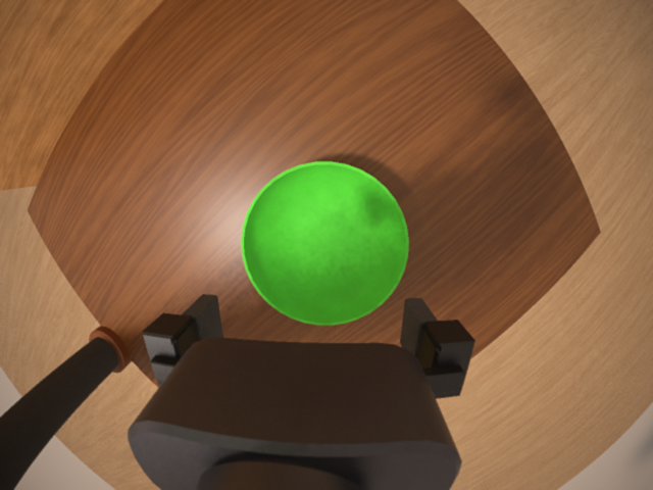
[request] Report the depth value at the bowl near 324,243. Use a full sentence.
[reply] The camera sees the bowl near 324,243 at a depth of 13.8 in.
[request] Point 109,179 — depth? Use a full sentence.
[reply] The z-distance from the camera to point 109,179 is 13.6 in.
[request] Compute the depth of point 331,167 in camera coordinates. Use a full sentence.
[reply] In this image, the depth of point 331,167 is roughly 11.6 in.
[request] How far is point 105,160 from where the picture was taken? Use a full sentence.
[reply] From the lens, point 105,160 is about 13.3 in away.
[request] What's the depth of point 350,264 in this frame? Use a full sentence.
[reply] From the lens, point 350,264 is about 14.0 in away.
